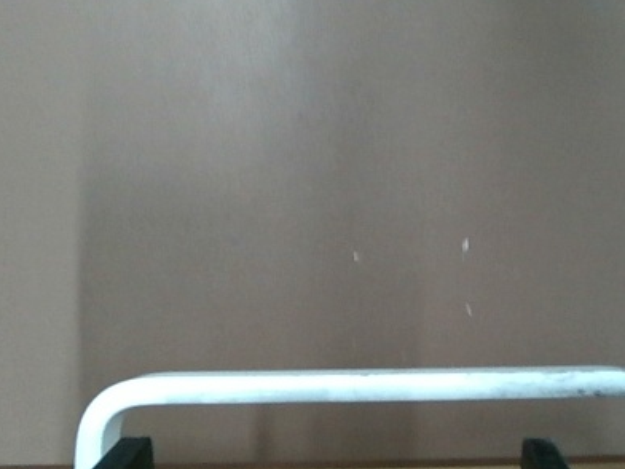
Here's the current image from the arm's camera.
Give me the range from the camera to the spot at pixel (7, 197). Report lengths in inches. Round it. 13 in
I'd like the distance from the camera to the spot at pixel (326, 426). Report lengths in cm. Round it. 31 cm
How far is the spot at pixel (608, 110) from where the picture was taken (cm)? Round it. 30 cm
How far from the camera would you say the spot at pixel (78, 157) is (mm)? 321 mm
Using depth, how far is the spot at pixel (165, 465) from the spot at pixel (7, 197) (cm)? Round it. 15 cm
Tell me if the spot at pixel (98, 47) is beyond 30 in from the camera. No
